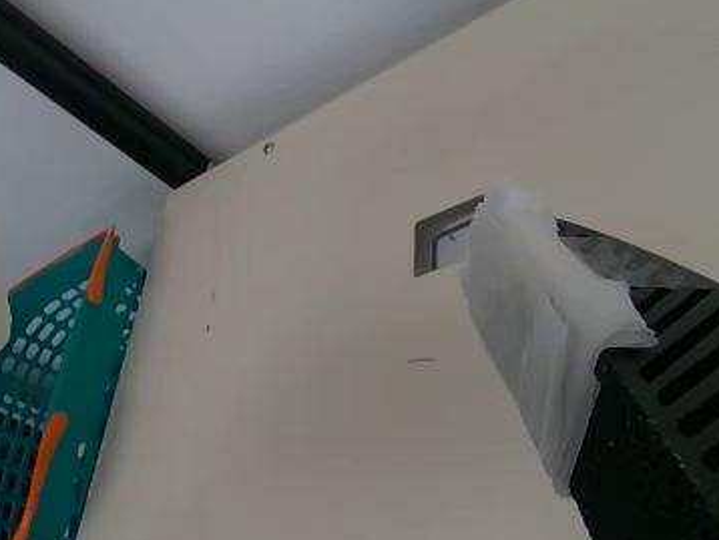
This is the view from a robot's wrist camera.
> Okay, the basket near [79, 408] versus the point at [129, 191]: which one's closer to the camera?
Out of the basket near [79, 408] and the point at [129, 191], closest to the camera is the basket near [79, 408].
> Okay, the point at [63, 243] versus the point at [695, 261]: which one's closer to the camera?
Out of the point at [63, 243] and the point at [695, 261], closest to the camera is the point at [695, 261].
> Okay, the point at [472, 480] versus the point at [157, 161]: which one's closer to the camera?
Out of the point at [472, 480] and the point at [157, 161], closest to the camera is the point at [472, 480].
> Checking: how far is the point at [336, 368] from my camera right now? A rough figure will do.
Looking through the camera, the point at [336, 368] is about 60 centimetres away.
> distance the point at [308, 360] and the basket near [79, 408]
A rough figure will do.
The segment joining the point at [308, 360] and the basket near [79, 408] has a length of 27 centimetres.
